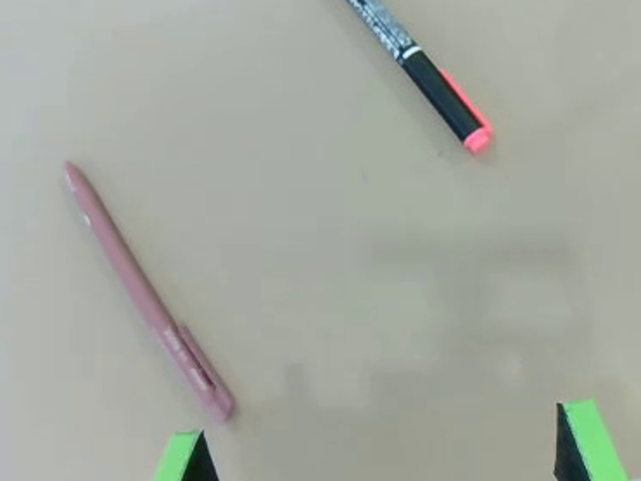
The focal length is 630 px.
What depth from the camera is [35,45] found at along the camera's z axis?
307mm

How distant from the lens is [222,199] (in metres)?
0.271

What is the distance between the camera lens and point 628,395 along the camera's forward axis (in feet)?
0.729

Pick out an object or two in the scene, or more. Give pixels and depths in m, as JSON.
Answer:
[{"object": "reddish-brown pen", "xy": [149, 293], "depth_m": 0.272}]

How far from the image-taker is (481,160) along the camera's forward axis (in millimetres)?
246

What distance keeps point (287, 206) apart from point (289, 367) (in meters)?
0.067

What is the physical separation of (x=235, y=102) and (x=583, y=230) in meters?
0.158

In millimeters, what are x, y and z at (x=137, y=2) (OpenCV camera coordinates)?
(-94, -119, 293)

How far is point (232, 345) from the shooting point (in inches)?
10.37

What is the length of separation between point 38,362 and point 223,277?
0.111 meters

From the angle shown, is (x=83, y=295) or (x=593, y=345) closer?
(x=593, y=345)

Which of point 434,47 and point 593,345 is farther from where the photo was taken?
point 434,47

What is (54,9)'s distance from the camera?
1.008 feet

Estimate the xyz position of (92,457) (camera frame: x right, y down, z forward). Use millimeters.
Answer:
(-111, 103, 276)

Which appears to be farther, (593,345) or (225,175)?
(225,175)

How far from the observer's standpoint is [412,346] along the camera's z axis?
0.805ft

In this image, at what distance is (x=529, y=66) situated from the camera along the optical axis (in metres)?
0.244

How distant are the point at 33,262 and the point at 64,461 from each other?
0.099 meters
